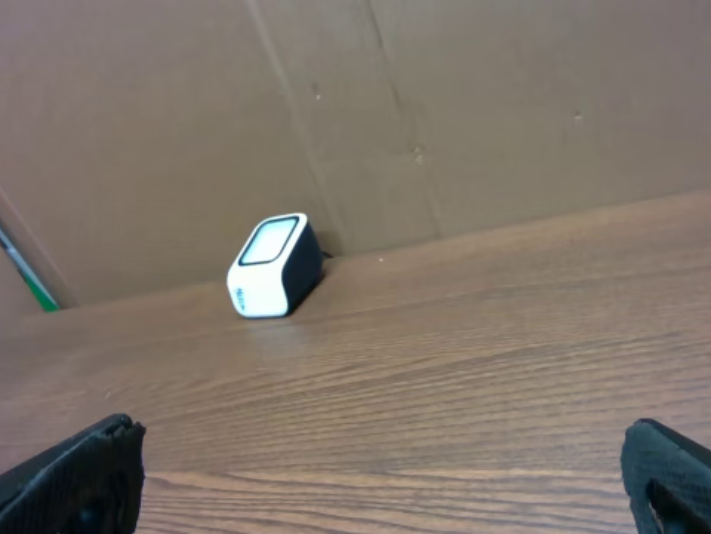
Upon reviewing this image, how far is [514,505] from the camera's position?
0.27m

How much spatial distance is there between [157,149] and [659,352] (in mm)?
709

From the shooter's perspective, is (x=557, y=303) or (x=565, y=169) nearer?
(x=557, y=303)

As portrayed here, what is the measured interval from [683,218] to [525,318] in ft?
0.72

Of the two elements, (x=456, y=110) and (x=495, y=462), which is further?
(x=456, y=110)

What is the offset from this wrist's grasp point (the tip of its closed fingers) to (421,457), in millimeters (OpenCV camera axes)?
(38, 96, 233)

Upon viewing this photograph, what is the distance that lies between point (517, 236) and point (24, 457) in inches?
23.20

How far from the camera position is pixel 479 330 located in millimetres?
433

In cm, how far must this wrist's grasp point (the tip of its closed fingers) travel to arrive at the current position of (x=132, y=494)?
5.1

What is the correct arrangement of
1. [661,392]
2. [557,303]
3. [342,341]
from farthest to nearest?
[342,341] > [557,303] > [661,392]

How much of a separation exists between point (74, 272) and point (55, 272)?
5.7 cm

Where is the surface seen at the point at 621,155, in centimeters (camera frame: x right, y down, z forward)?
(30.5, -12.8, 52.6)

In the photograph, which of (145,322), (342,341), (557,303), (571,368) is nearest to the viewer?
(571,368)

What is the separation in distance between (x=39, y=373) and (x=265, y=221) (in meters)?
0.40

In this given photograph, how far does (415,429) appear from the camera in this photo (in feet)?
1.16

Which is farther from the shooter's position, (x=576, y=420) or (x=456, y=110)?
(x=456, y=110)

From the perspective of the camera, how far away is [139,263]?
900mm

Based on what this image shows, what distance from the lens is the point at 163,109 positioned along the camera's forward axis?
27.85 inches

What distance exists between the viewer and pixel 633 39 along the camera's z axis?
0.47 metres

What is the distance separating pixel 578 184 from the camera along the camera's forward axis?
557 millimetres

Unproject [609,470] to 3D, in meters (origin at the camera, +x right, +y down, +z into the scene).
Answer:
(0.147, 0.118, 0.266)

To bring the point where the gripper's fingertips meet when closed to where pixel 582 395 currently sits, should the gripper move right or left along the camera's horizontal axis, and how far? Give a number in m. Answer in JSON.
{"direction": "right", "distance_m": 0.151}

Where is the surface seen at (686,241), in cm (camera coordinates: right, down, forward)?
(31.9, -2.5, 43.6)

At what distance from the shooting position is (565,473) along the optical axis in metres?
0.28

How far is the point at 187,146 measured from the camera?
28.57 inches

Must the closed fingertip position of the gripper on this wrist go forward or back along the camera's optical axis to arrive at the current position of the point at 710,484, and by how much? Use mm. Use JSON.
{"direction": "back", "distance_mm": 29}

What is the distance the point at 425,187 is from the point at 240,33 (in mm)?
301
